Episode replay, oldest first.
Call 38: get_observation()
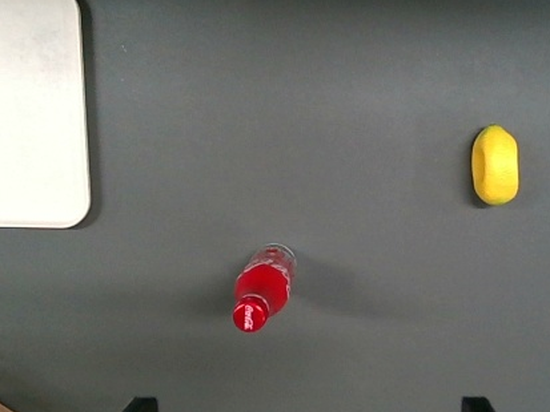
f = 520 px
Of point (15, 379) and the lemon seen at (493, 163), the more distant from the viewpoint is point (15, 379).
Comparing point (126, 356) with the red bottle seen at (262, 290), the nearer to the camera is the red bottle seen at (262, 290).
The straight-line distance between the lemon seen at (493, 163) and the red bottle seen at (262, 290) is 277 mm.
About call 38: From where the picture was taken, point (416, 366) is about 604 mm away.
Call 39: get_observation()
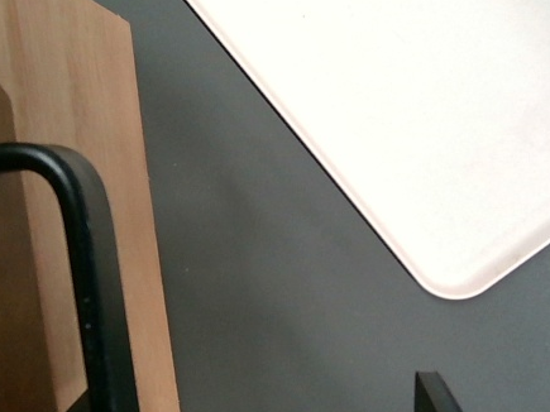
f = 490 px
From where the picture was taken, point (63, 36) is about 182 mm away.
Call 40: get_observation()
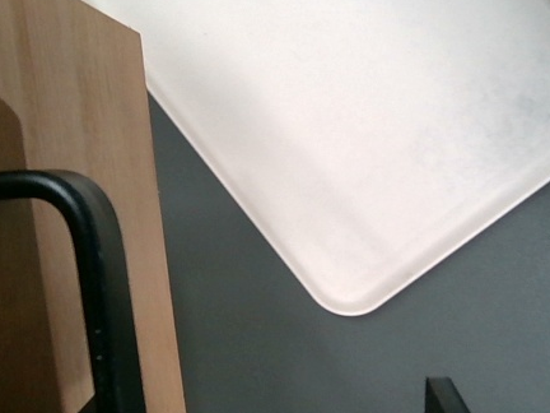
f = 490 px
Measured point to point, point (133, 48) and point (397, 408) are 327 mm apart.
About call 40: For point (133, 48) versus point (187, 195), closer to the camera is point (133, 48).
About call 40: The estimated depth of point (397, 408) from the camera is 385 mm.
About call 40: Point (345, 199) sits 376 mm from the camera.
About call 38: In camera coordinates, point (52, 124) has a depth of 618 mm.
